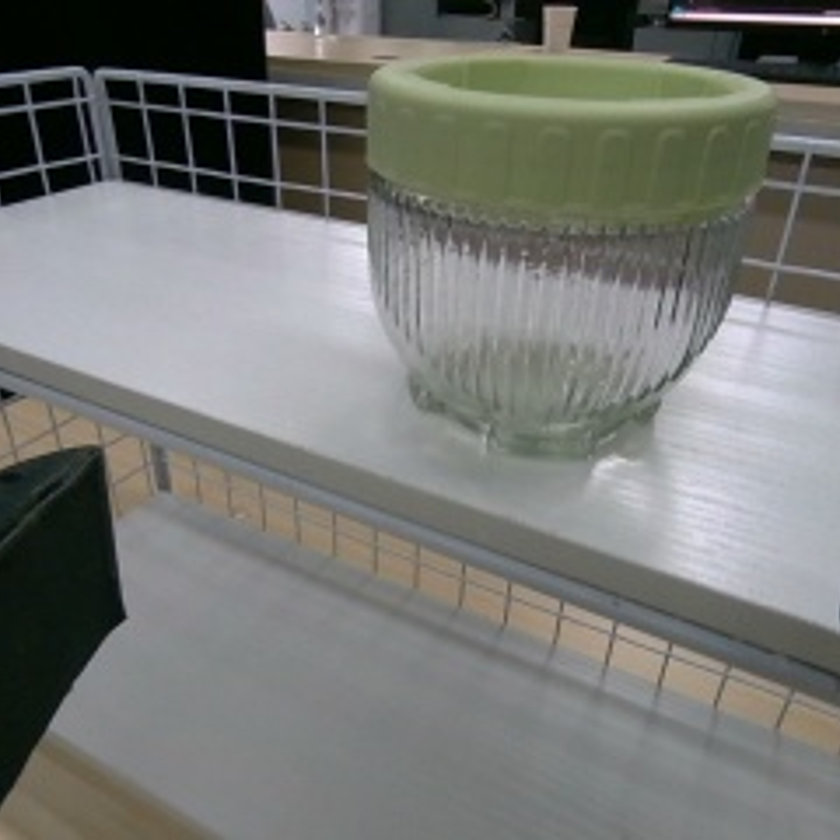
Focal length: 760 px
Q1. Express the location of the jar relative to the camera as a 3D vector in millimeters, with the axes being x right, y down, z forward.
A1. (26, -40, 121)

